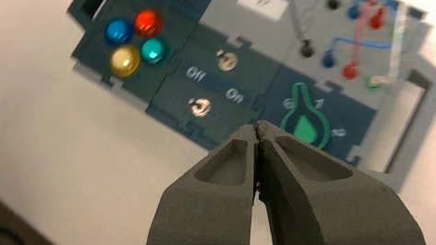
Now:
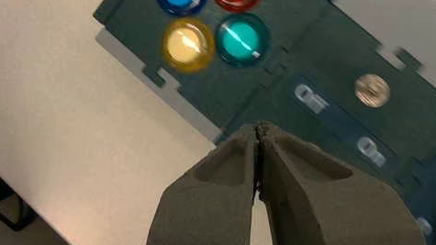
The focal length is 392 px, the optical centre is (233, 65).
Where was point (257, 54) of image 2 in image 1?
[163, 56]
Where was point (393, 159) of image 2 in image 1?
[247, 97]
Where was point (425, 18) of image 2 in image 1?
[248, 19]
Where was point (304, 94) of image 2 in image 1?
[192, 72]
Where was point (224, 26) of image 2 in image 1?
[144, 45]
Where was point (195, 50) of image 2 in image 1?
[129, 61]
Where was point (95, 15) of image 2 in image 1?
[71, 55]
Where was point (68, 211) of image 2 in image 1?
[61, 222]
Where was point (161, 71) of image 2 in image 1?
[111, 78]
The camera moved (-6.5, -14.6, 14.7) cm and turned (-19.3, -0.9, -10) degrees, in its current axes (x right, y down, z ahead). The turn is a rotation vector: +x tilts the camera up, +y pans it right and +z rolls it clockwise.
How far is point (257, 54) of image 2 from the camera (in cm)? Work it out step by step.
Match in image 1: (163, 56)
Lens distortion: small
With the camera's turn undone = (163, 56) rotated by (19.3, 0.9, 10) degrees = (179, -94)
Parallax in y = -94 - 54 = -148 px
Pixels from centre = -94 - 65 = -159 px
Depth = (focal length * move down - pixels from centre * move ahead) / parallax = (392 * (-14.6) - (-159) * 14.7) / (-148) = (-5723.2 - (-2337.3)) / (-148) = -3385.9 / (-148) = 22.9 cm
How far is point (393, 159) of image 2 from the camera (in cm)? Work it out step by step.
Match in image 1: (247, 97)
Lens distortion: small
With the camera's turn undone = (247, 97) rotated by (19.3, 0.9, 10) degrees = (260, -34)
Parallax in y = -34 - 159 = -193 px
Pixels from centre = -34 - 65 = -99 px
Depth = (focal length * move down - pixels from centre * move ahead) / parallax = (392 * (-14.6) - (-99) * 14.7) / (-193) = (-5723.2 - (-1455.3)) / (-193) = -4267.9 / (-193) = 22.1 cm
